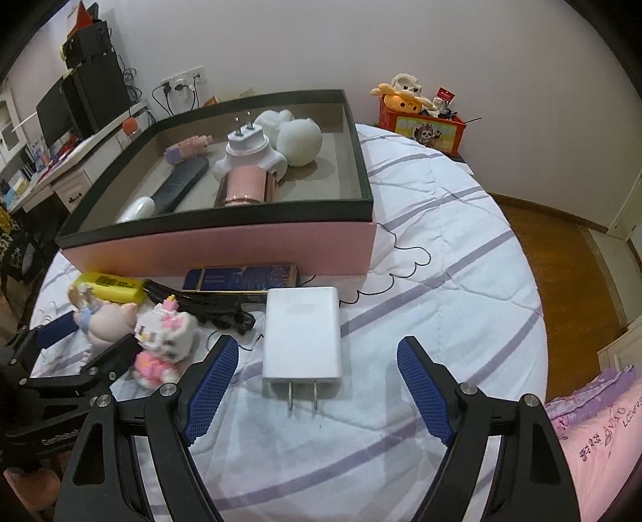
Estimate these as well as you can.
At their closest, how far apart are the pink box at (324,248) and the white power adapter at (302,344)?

2.0 centimeters

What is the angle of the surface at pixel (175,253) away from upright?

3 degrees

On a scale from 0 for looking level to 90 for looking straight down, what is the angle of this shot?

53 degrees

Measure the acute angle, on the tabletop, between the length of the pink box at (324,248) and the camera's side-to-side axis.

2 degrees

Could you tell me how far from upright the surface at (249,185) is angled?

72 degrees

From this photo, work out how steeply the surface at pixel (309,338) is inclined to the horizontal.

3 degrees

